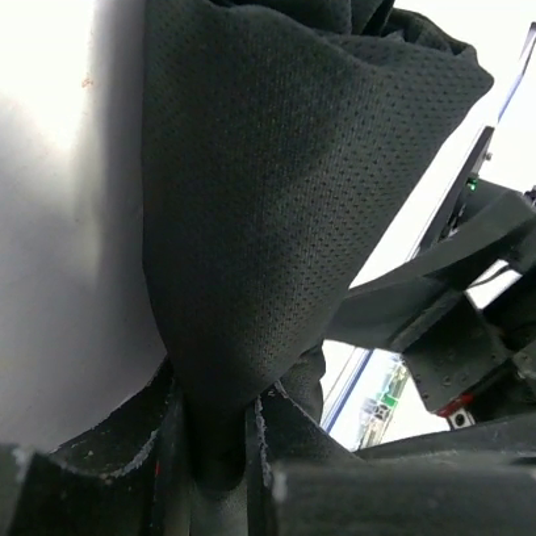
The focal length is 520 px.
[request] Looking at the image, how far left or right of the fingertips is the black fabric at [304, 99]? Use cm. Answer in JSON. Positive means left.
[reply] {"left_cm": -1.5}
